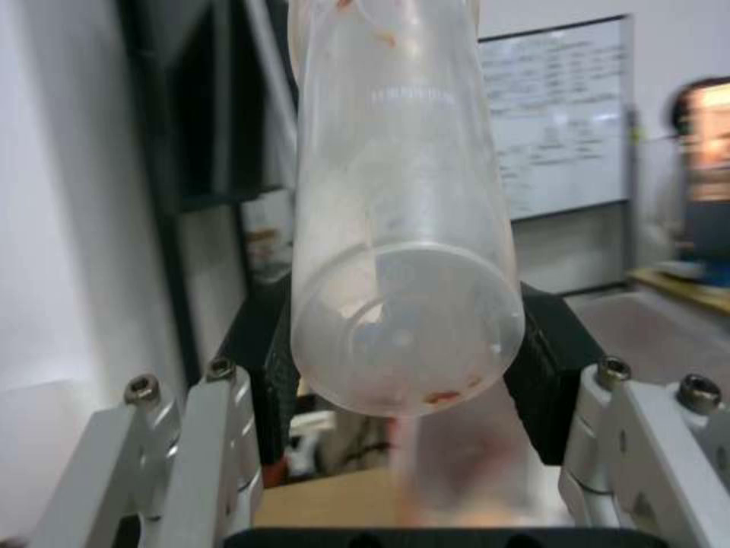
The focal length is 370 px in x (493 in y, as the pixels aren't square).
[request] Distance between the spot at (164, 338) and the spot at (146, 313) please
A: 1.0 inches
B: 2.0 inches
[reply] B: 2.0 inches
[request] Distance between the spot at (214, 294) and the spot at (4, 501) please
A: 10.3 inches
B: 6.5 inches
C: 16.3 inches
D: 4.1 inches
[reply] C: 16.3 inches
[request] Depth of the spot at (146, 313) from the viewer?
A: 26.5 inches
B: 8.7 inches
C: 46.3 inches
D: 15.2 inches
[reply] A: 26.5 inches
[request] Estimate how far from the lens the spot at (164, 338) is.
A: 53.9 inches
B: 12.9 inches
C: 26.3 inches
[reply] C: 26.3 inches
